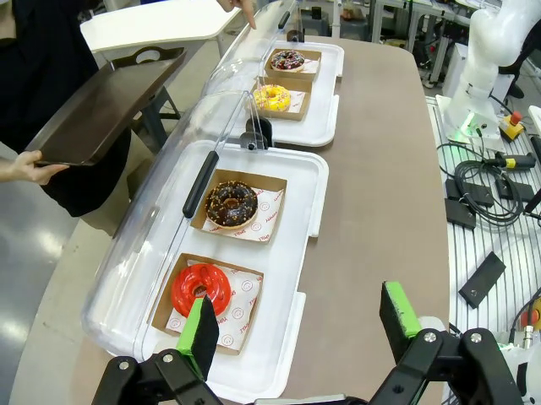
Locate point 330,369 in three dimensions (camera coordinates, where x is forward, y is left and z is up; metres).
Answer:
(0.397, -0.088, -0.237)

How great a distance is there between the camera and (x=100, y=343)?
0.957ft

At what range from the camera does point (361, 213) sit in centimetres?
53.9

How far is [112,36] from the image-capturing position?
3.833 feet

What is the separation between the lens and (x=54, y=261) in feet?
4.866

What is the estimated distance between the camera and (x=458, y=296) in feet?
1.880

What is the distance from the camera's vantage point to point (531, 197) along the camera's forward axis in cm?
67.3

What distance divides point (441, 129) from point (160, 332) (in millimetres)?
951

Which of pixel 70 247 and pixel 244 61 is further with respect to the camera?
pixel 70 247

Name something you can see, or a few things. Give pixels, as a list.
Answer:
- red donut (200, 289)

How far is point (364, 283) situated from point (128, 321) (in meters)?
0.352

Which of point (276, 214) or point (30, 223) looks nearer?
point (276, 214)

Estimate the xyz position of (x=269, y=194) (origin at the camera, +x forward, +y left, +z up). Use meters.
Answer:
(0.564, 0.001, 0.023)

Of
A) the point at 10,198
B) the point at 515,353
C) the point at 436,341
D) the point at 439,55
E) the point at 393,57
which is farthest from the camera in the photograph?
the point at 439,55

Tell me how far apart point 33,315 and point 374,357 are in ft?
5.872

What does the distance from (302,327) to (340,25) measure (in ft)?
7.978

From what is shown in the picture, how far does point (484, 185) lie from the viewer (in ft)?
2.378

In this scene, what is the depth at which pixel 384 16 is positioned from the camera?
8.663 ft
